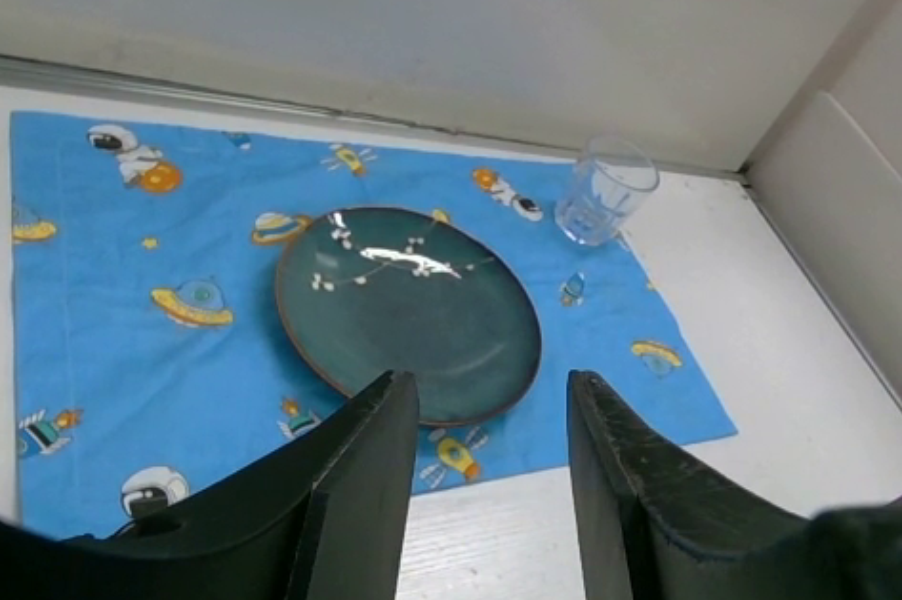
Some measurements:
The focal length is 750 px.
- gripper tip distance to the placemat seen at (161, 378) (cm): 39
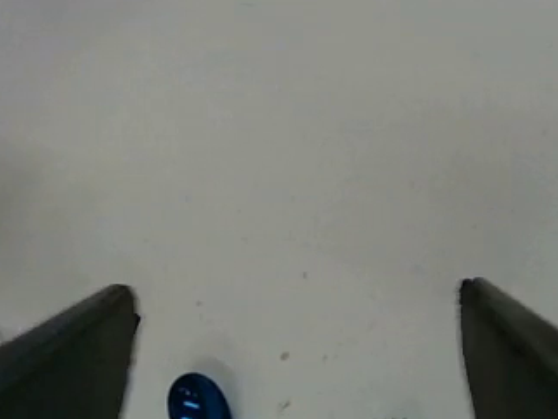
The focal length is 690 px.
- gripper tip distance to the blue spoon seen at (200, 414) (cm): 25
